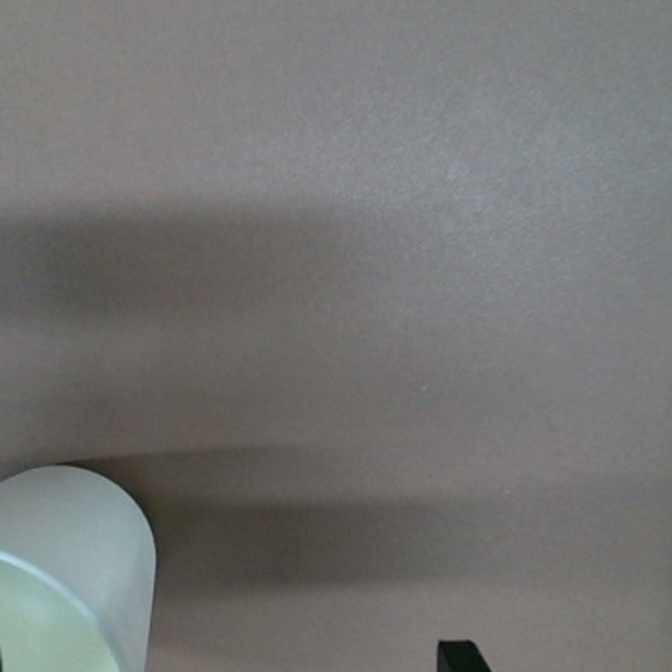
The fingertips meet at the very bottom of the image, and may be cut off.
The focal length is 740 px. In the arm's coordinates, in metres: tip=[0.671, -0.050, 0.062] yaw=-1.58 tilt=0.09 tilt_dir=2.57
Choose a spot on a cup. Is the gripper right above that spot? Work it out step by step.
Cup: at (65, 538)
Spot straight below the gripper: (241, 542)
Error right in the image: about -0.034 m
Error up in the image: about 0.026 m
Image right, in the arm's axes = (cos(yaw), sin(yaw)) = (cos(-1.58), sin(-1.58)) = (-0.009, -1.000)
Image up, in the arm's axes = (-sin(yaw), cos(yaw)) = (1.000, -0.009)
Move = error right * image right + error up * image up = -0.034 * (-0.009, -1.000) + 0.026 * (1.000, -0.009) = (0.026, 0.034) m
Target = tip + move = (0.671, -0.050) + (0.026, 0.034) = (0.697, -0.016) m
Length of the move = sqrt(0.026^2 + 0.034^2) = 0.043 m
Lined up (within 0.02 m)? 0.043 >= 0.02, so no
